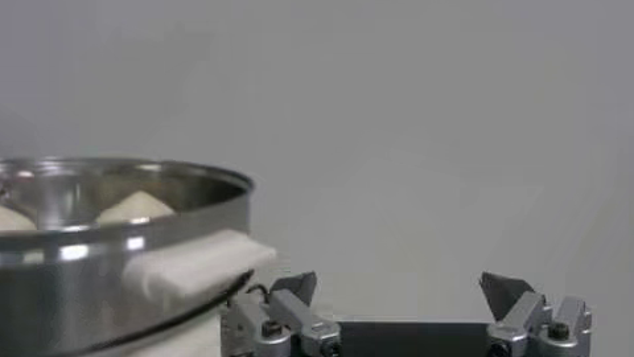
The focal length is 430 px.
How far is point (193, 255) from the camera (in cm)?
25.7
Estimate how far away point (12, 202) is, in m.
0.42
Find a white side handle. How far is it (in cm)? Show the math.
Position in the image: (188, 269)
Opposite edges: (131, 288), (262, 244)
Apparent span = √((262 - 131)² + (288 - 244)²) = 138 px
True span ≈ 8.5 cm
Depth = focal length · true span / apparent span = 430 · 8.5 / 138 = 26.5 cm
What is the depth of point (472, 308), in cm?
55.1
